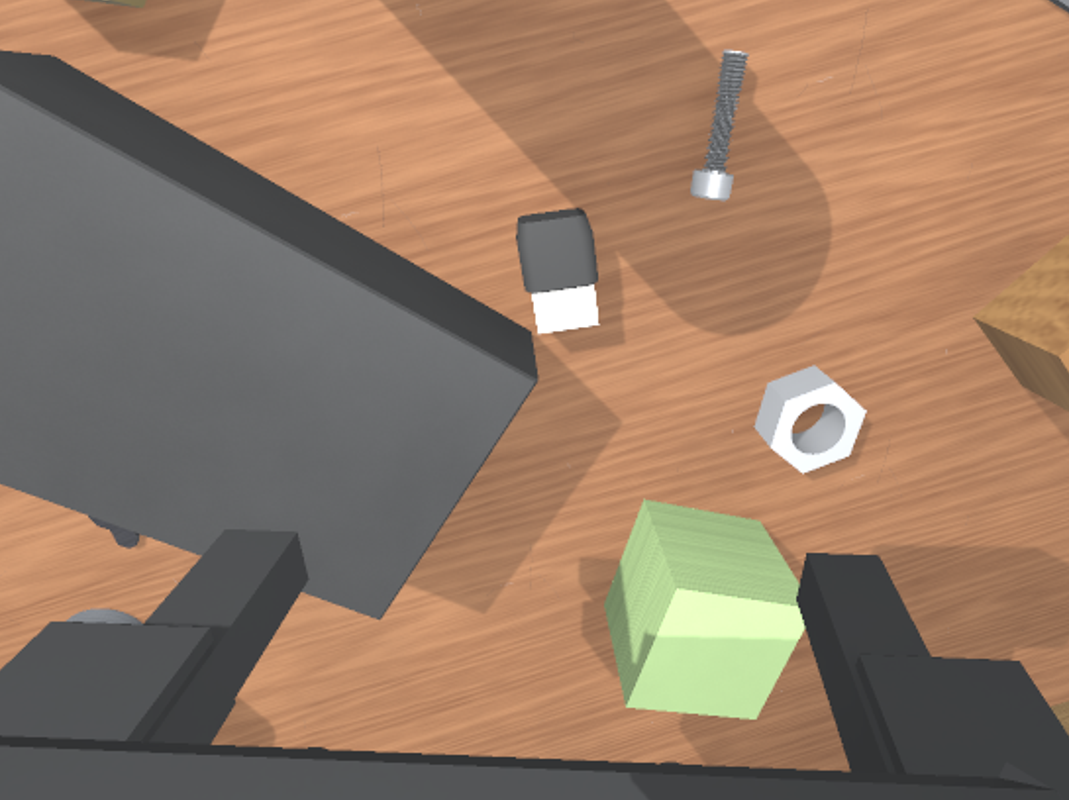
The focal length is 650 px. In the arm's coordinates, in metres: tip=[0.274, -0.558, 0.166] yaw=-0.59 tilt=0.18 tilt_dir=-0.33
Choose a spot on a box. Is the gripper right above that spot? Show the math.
Box: at (218, 344)
Spot straight below the gripper: (527, 350)
Error right in the image ≈ -0.078 m
Error up in the image ≈ 0.020 m
Image right, in the arm's axes = (cos(yaw), sin(yaw)) = (cos(-0.59), sin(-0.59)) = (0.831, -0.556)
Image up, in the arm's axes = (-sin(yaw), cos(yaw)) = (0.556, 0.831)
Move = error right · image right + error up · image up = -0.078 · (0.831, -0.556) + 0.020 · (0.556, 0.831) = (-0.054, 0.060) m
New position = tip + move = (0.274, -0.558) + (-0.054, 0.060) = (0.220, -0.498) m
Length of the move = √((-0.054)² + 0.060²) = 0.081 m
Lined up (within 0.02 m)? 0.081 ≥ 0.02, so no
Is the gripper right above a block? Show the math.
Block: at (701, 612)
Spot straight below the gripper: (527, 350)
Error right in the image ≈ 0.054 m
Error up in the image ≈ -0.075 m
Image right, in the arm's axes = (cos(yaw), sin(yaw)) = (cos(-0.59), sin(-0.59)) = (0.831, -0.556)
Image up, in the arm's axes = (-sin(yaw), cos(yaw)) = (0.556, 0.831)
Move = error right · image right + error up · image up = 0.054 · (0.831, -0.556) + (-0.075) · (0.556, 0.831) = (0.003, -0.092) m
New position = tip + move = (0.274, -0.558) + (0.003, -0.092) = (0.277, -0.650) m
Length of the move = √(0.003² + (-0.092)²) = 0.092 m
Lined up (within 0.02 m)? 0.092 ≥ 0.02, so no
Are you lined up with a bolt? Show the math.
Bolt: at (720, 130)
Spot straight below the gripper: (527, 350)
Error right in the image ≈ 0.059 m
Error up in the image ≈ 0.071 m
Image right, in the arm's axes = (cos(yaw), sin(yaw)) = (cos(-0.59), sin(-0.59)) = (0.831, -0.556)
Image up, in the arm's axes = (-sin(yaw), cos(yaw)) = (0.556, 0.831)
Move = error right · image right + error up · image up = 0.059 · (0.831, -0.556) + 0.071 · (0.556, 0.831) = (0.089, 0.026) m
New position = tip + move = (0.274, -0.558) + (0.089, 0.026) = (0.363, -0.532) m
Length of the move = √(0.089² + 0.026²) = 0.093 m
Lined up (within 0.02 m)? 0.093 ≥ 0.02, so no
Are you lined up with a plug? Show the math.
Plug: at (559, 267)
Spot straight below the gripper: (527, 350)
Error right in the image ≈ 0.010 m
Error up in the image ≈ 0.032 m
Image right, in the arm's axes = (cos(yaw), sin(yaw)) = (cos(-0.59), sin(-0.59)) = (0.831, -0.556)
Image up, in the arm's axes = (-sin(yaw), cos(yaw)) = (0.556, 0.831)
Move = error right · image right + error up · image up = 0.010 · (0.831, -0.556) + 0.032 · (0.556, 0.831) = (0.026, 0.021) m
New position = tip + move = (0.274, -0.558) + (0.026, 0.021) = (0.300, -0.537) m
Length of the move = √(0.026² + 0.021²) = 0.033 m
Lined up (within 0.02 m)? 0.033 ≥ 0.02, so no
